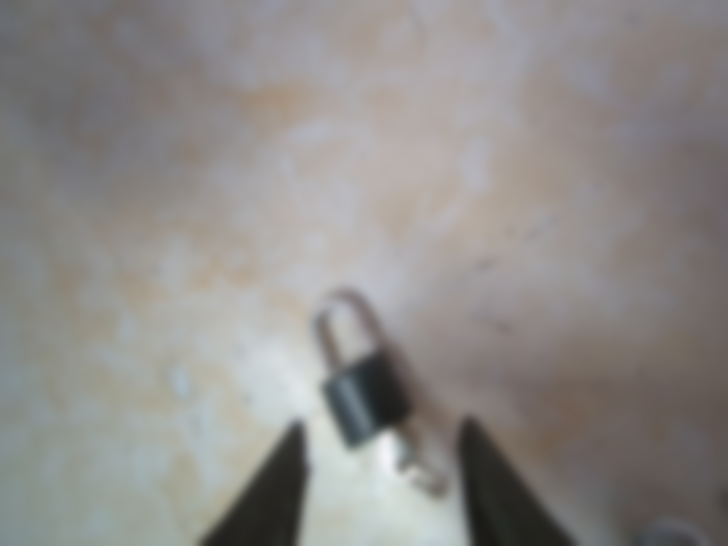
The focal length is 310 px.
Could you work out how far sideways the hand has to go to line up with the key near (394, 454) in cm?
right: 0.7

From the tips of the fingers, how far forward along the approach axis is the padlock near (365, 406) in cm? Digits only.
2.6

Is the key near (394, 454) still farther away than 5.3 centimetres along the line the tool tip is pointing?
Nope.

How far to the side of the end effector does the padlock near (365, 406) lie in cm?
left: 0.4

